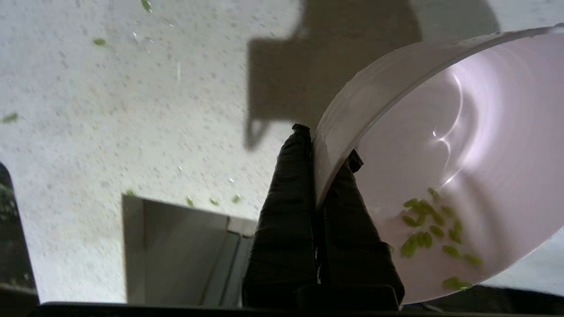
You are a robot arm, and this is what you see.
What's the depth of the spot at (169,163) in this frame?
24 cm.
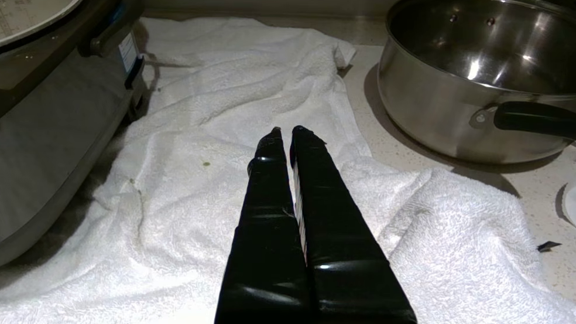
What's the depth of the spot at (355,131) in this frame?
44 cm.
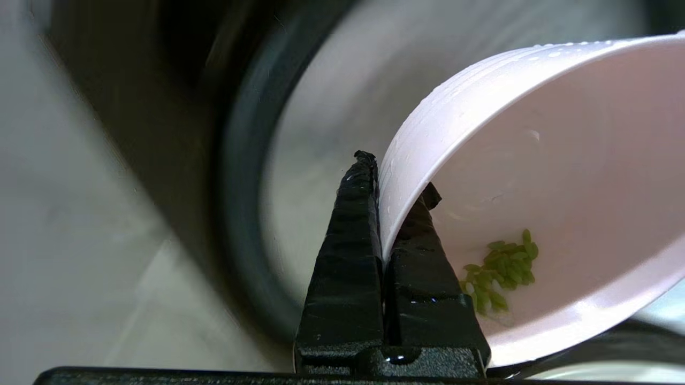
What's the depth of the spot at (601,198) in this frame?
17 cm.
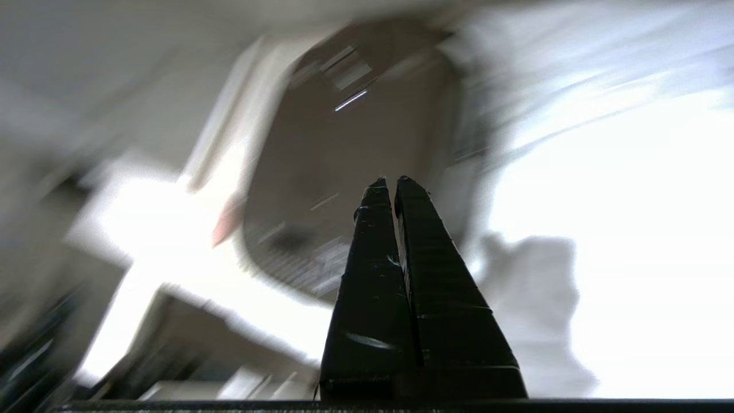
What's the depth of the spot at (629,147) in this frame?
43 cm.
